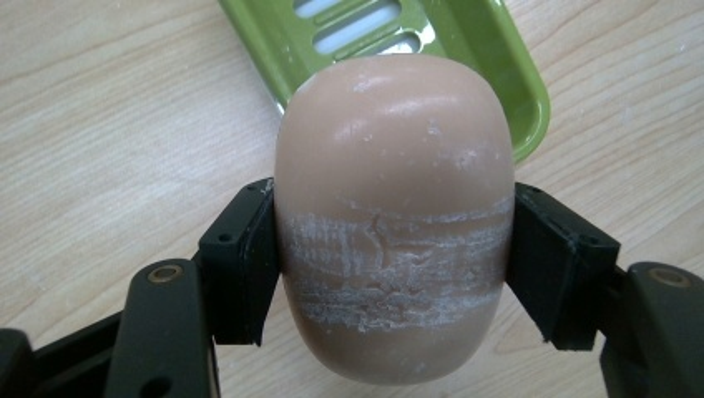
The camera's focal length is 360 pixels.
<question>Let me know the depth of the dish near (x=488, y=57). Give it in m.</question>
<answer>Looks like 0.146 metres.</answer>
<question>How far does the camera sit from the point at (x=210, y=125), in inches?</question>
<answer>6.4 inches.</answer>
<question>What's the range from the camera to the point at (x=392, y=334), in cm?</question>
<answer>That's 7.6 centimetres.</answer>
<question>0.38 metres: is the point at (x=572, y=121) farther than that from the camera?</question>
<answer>no</answer>
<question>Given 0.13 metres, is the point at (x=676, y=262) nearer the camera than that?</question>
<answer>no</answer>
